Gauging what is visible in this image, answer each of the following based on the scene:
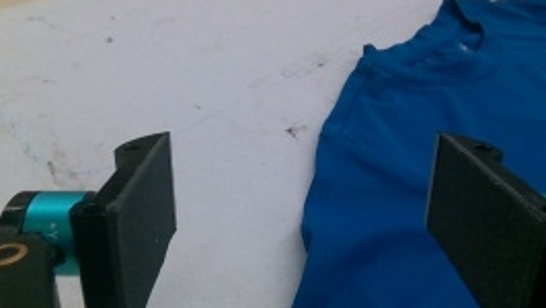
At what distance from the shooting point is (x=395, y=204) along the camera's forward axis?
0.216 meters

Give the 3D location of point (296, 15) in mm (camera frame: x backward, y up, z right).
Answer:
(-362, 112, 19)

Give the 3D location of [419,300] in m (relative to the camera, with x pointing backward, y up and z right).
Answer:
(-0.182, -0.060, 0.060)

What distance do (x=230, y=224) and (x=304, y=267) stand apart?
0.132 ft

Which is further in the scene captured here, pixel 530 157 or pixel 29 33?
pixel 29 33

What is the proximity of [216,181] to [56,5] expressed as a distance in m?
0.230

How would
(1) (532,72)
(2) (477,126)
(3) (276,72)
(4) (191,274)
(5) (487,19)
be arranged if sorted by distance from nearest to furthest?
(4) (191,274) → (2) (477,126) → (3) (276,72) → (1) (532,72) → (5) (487,19)

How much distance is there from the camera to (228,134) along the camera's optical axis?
0.820 feet

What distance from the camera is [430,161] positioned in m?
0.242

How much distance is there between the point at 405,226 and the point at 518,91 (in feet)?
0.521

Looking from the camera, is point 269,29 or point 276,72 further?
point 269,29

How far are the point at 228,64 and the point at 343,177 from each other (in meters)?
0.125

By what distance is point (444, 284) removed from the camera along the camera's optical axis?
0.189 metres

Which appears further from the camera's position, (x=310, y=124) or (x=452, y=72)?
(x=452, y=72)

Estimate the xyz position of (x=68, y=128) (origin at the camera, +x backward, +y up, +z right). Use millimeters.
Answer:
(-244, 14, -113)

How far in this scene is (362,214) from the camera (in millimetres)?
211

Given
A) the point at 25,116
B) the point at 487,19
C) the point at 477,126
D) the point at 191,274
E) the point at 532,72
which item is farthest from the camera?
the point at 487,19

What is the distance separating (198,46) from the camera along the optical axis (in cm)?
31.8

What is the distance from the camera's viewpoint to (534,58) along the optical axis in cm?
33.5

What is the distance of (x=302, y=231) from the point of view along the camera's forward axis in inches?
7.84

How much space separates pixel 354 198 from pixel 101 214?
161mm

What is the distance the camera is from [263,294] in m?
0.180

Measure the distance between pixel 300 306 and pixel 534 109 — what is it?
21.2cm
